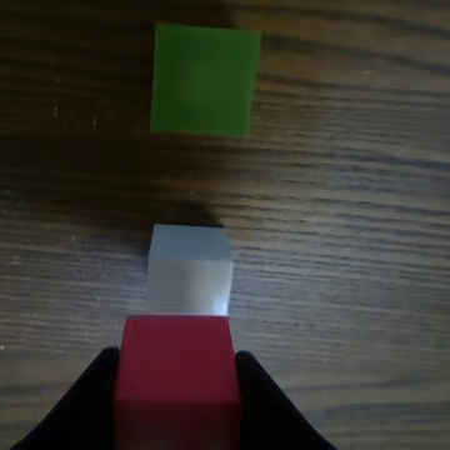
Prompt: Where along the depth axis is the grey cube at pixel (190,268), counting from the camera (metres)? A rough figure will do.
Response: It's about 0.12m away.

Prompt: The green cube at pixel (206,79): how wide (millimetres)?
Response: I'd estimate 25mm.

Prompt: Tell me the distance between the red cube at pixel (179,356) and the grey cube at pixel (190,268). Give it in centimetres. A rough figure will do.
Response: 4cm or so.

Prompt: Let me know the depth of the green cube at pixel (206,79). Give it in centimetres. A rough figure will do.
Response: Approximately 10cm.

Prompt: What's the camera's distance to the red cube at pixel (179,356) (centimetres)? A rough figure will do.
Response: The depth is 9cm.

